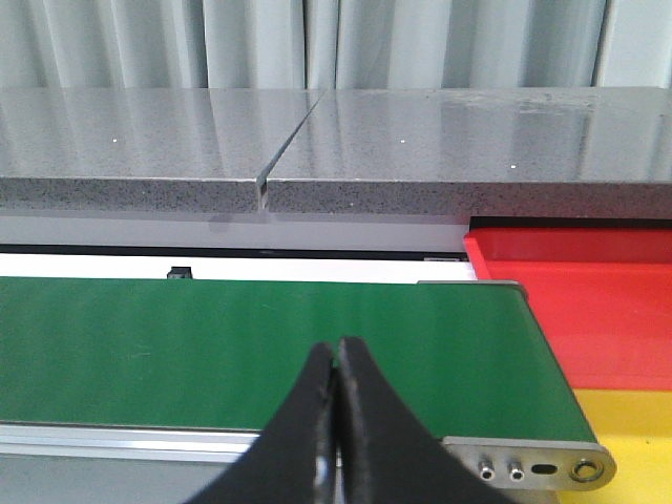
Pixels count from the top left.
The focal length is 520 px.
Question: Dragging the yellow tray at (635, 432) to the left in the image: away from the centre or toward the centre?
[1] toward the centre
[2] away from the centre
Answer: [1] toward the centre

Question: Which way should the red tray at (588, 305) slide to reach the nearer side edge of the photo, left or right?
[1] right
[2] left
Answer: [1] right

Question: If air were blown at the yellow tray at (635, 432) from the outside inward toward the photo's middle, which way would the yellow tray at (635, 432) be pushed, left or right?
[1] right
[2] left
Answer: [2] left

